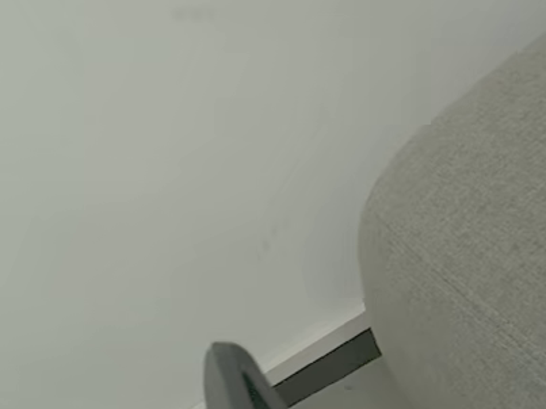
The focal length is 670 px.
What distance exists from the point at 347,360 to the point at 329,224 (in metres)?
0.17

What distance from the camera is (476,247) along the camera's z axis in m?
0.35

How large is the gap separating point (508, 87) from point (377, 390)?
43.2 cm

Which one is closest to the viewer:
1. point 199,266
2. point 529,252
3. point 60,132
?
point 529,252

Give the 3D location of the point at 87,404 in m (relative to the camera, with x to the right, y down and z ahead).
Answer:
(-0.210, 0.230, 0.728)

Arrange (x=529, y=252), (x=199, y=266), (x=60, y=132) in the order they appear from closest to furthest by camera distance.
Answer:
(x=529, y=252) < (x=60, y=132) < (x=199, y=266)

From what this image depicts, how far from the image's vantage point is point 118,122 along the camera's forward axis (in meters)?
0.63

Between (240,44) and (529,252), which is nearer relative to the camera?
(529,252)

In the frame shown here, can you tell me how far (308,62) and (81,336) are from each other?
1.164 feet

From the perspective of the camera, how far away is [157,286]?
69.8 centimetres

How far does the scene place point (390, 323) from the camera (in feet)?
1.37

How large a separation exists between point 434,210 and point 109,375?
1.523 feet

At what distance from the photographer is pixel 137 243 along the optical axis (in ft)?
2.21

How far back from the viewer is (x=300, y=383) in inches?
30.84

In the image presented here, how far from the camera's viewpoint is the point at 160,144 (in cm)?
64.5

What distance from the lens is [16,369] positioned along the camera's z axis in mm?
685

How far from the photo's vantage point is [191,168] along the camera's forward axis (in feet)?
2.17

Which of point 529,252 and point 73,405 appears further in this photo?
point 73,405

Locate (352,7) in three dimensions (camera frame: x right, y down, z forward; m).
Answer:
(0.063, -0.170, 0.653)

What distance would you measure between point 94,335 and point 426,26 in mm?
435

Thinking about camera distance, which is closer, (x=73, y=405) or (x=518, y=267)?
(x=518, y=267)

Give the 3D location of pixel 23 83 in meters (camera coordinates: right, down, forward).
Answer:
(-0.223, -0.114, 0.589)

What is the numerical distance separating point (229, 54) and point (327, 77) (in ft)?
0.31
